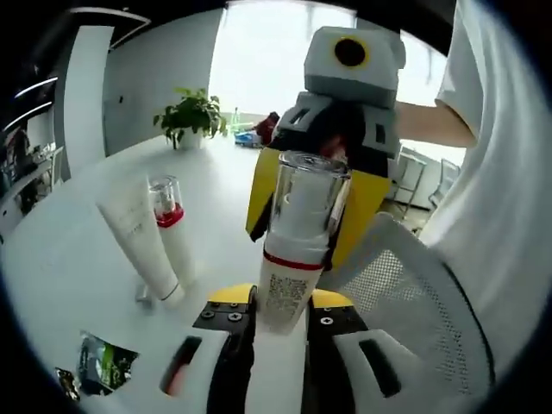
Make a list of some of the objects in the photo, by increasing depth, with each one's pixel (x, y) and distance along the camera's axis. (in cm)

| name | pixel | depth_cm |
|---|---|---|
| white squeeze tube | [309, 187] | 6.3 |
| white squeeze tube | [128, 212] | 12.2 |
| white squeeze tube | [166, 197] | 17.6 |
| green potted plant | [197, 116] | 74.3 |
| clear plastic bottle | [235, 121] | 141.3 |

